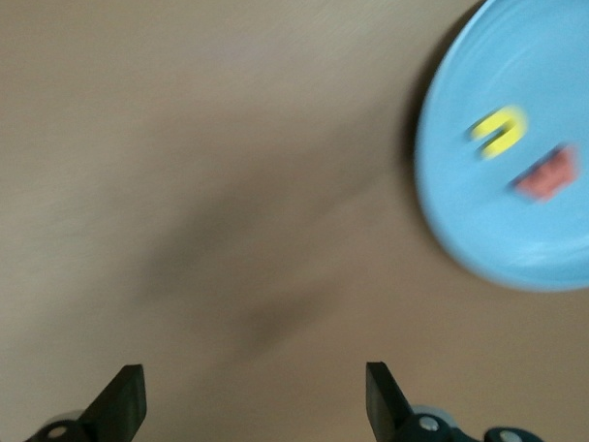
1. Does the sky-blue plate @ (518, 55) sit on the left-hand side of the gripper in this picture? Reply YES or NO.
NO.
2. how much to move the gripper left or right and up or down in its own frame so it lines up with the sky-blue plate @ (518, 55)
15.0 centimetres right; 15.6 centimetres up.
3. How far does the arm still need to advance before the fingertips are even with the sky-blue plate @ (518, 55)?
7.0 centimetres.
